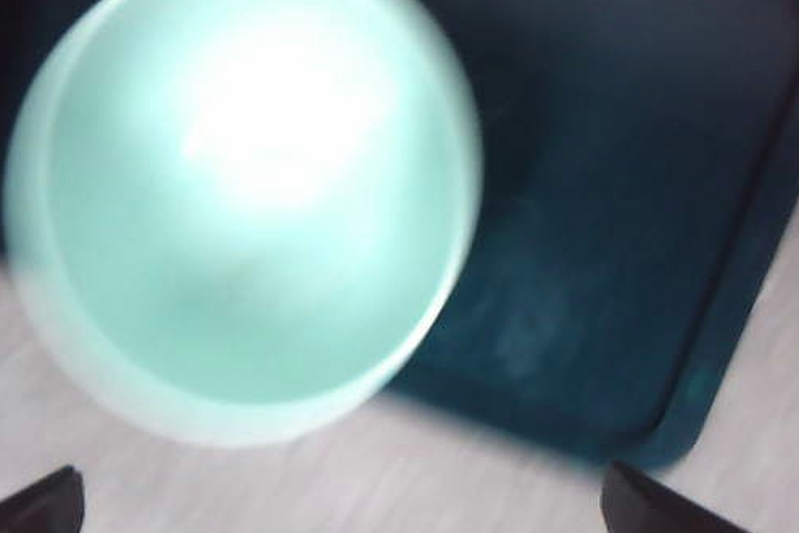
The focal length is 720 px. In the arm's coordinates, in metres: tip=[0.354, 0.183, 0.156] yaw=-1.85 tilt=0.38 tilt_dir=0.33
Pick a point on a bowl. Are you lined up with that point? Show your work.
Bowl: pixel (242, 174)
Spot straight below the gripper: (426, 382)
Offset right in the picture ≈ -0.061 m
Offset up in the picture ≈ 0.069 m
Picture right, in the arm's axes = (cos(yaw), sin(yaw)) = (cos(-1.85), sin(-1.85)) = (-0.276, -0.961)
Picture up, in the arm's axes = (-sin(yaw), cos(yaw)) = (0.961, -0.276)
Move = offset right * picture right + offset up * picture up = -0.061 * (-0.276, -0.961) + 0.069 * (0.961, -0.276) = (0.083, 0.040) m
New position = tip + move = (0.354, 0.183) + (0.083, 0.040) = (0.437, 0.223) m
Distance to move = sqrt(0.083^2 + 0.040^2) = 0.092 m
Lined up (within 0.02 m)? 0.092 >= 0.02, so no
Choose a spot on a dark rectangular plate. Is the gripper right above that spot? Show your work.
Dark rectangular plate: pixel (658, 70)
Spot straight below the gripper: (426, 382)
Offset right in the picture ≈ 0.067 m
Offset up in the picture ≈ 0.098 m
Picture right, in the arm's axes = (cos(yaw), sin(yaw)) = (cos(-1.85), sin(-1.85)) = (-0.276, -0.961)
Picture up, in the arm's axes = (-sin(yaw), cos(yaw)) = (0.961, -0.276)
Move = offset right * picture right + offset up * picture up = 0.067 * (-0.276, -0.961) + 0.098 * (0.961, -0.276) = (0.076, -0.091) m
New position = tip + move = (0.354, 0.183) + (0.076, -0.091) = (0.430, 0.092) m
Distance to move = sqrt(0.076^2 + (-0.091)^2) = 0.119 m
Lined up (within 0.02 m)? 0.119 >= 0.02, so no
